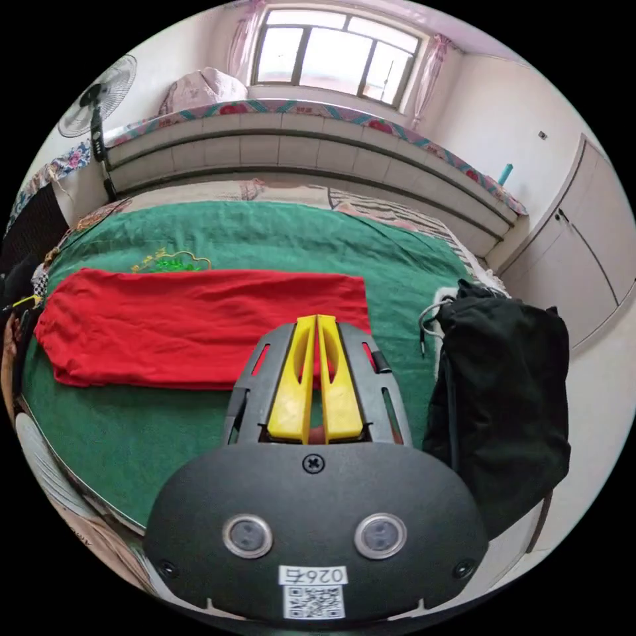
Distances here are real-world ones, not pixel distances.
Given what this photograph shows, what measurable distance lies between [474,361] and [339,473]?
1.024ft

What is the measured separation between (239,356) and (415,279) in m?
0.501

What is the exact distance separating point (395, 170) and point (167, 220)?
1.551 m

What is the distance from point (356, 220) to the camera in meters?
0.575

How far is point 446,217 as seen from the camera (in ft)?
4.849

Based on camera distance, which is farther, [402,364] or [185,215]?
[185,215]

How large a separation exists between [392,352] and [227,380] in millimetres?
320

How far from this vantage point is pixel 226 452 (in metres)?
0.045

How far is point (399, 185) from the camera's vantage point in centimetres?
123.2

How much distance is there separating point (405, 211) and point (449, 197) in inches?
44.40

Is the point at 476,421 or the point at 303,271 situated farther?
the point at 303,271

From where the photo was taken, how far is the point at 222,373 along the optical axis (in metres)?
0.281

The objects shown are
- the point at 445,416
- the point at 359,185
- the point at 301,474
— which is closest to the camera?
the point at 301,474

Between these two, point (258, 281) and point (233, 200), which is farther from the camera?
point (233, 200)

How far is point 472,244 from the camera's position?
5.820 feet

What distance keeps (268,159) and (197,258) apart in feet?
3.829

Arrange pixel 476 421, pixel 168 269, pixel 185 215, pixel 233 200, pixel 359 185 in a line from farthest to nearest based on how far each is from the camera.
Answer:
pixel 359 185, pixel 233 200, pixel 185 215, pixel 168 269, pixel 476 421

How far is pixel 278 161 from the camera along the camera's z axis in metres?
1.033

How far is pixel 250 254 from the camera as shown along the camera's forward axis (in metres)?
0.433

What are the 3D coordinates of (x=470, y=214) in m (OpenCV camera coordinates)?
(1.615, -1.157, 1.416)

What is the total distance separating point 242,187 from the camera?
63.9cm

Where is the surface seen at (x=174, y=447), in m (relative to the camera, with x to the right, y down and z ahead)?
(-0.244, 0.209, 0.209)

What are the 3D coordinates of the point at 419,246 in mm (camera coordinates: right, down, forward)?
(356, -273, 587)
